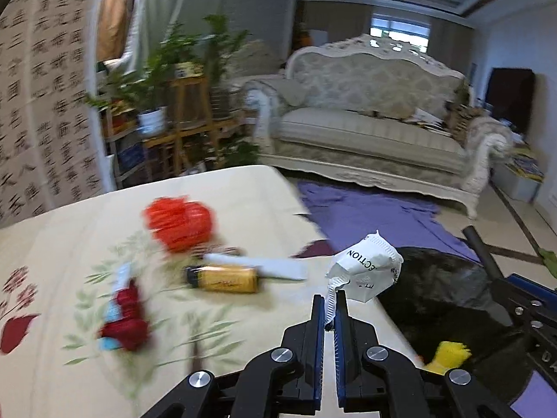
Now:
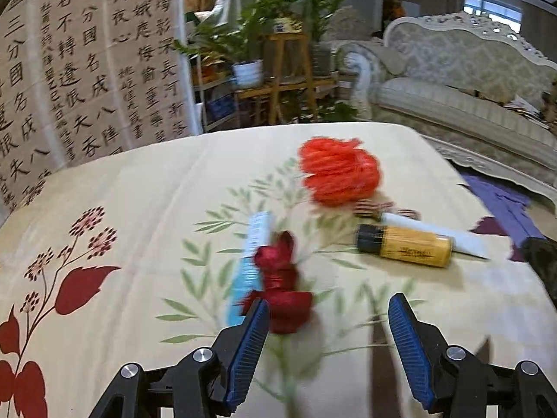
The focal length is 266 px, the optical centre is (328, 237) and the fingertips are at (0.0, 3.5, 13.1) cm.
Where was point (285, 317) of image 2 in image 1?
[129, 340]
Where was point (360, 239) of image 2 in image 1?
[189, 277]
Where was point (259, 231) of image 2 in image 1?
[121, 279]
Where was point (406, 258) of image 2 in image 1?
[222, 289]
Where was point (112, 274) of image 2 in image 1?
[34, 320]
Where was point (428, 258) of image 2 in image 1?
[236, 286]
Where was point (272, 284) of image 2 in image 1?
[123, 318]
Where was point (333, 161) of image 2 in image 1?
[168, 217]
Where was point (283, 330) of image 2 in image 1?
[130, 350]
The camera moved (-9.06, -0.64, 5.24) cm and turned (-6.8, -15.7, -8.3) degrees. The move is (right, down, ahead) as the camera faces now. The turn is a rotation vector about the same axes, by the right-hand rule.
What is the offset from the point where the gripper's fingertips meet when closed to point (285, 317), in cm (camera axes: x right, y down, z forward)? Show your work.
Same point in image 1: (129, 340)
Lens distortion: too large to triangulate
Depth by eye ≈ 14.1 cm
Right of the camera ≈ -2.4 cm
Down from the camera ≈ 4.4 cm
From the fingertips = (right, down, depth) - fingertips = (-2.4, 4.4, 14.1) - (0.0, 3.5, 13.1) = (-2.4, 0.9, 1.0) cm
If I closed now, would that point be between the fingertips? maybe
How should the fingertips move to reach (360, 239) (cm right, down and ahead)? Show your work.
Same point in image 1: (189, 277)
Lens distortion: too large to triangulate
Depth by eye ≈ 19.1 cm
Right of the camera = (x - centre x) * depth / focal length = (360 - 328) * 19.1 / 266 = 2.3 cm
Down from the camera = (y - centre y) * depth / focal length = (239 - 237) * 19.1 / 266 = 0.1 cm
From the fingertips = (right, down, depth) - fingertips = (2.3, 0.1, 19.1) - (0.0, 3.5, 13.1) = (2.3, -3.4, 6.0) cm
If I closed now, would that point be between the fingertips? no
